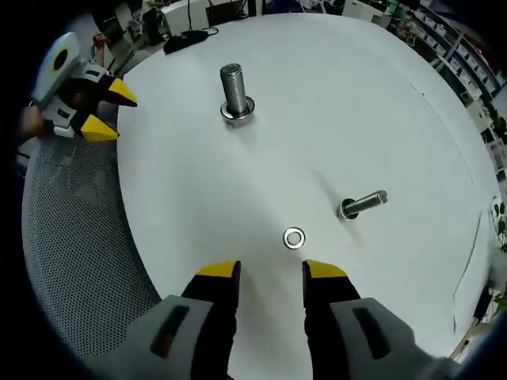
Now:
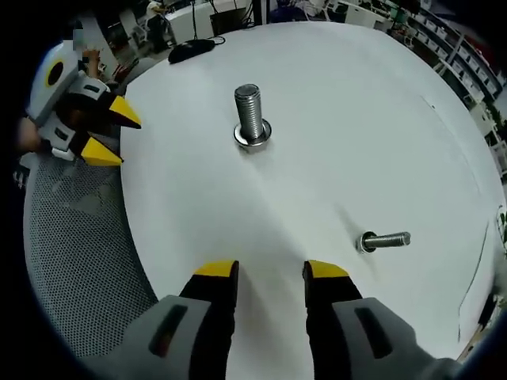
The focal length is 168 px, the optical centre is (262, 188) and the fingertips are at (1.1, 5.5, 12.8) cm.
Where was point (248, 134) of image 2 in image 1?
[233, 109]
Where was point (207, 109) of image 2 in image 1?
[198, 91]
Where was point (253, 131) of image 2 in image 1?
[238, 106]
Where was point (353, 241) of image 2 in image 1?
[334, 208]
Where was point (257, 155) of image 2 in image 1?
[241, 129]
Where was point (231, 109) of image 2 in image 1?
[219, 90]
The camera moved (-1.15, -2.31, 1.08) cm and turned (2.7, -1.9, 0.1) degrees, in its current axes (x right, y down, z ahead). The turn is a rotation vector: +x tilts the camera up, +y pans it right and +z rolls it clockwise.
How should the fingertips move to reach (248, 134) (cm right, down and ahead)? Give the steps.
Same point in image 1: (233, 109)
Lens distortion: too large to triangulate
Estimated depth ≈ 14.8 cm
Right of the camera ≈ -1.3 cm
Down from the camera ≈ -5.0 cm
From the fingertips = (right, down, depth) − fingertips = (-1.3, -5.0, 14.8) − (1.1, 5.5, 12.8) = (-2.4, -10.5, 2.0) cm
Is that point where the fingertips would close? no
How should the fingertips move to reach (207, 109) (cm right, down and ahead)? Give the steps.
Same point in image 1: (198, 91)
Lens distortion: too large to triangulate
Estimated depth ≈ 19.4 cm
Right of the camera ≈ -7.3 cm
Down from the camera ≈ -10.5 cm
From the fingertips = (right, down, depth) − fingertips = (-7.3, -10.5, 19.4) − (1.1, 5.5, 12.8) = (-8.4, -16.0, 6.6) cm
Is that point where the fingertips would close? no
